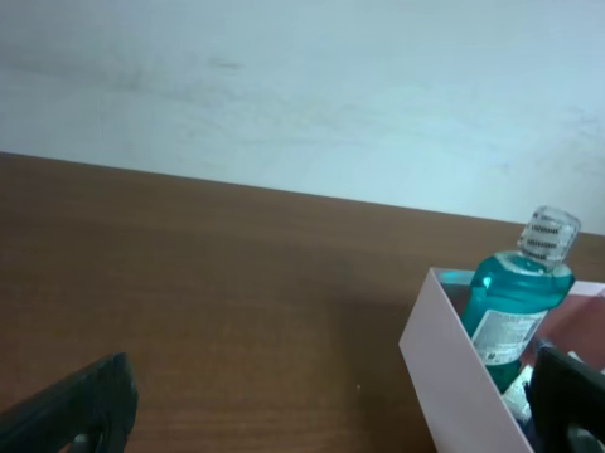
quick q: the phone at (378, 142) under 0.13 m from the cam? Not visible
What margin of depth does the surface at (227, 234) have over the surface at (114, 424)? About 0.420 m
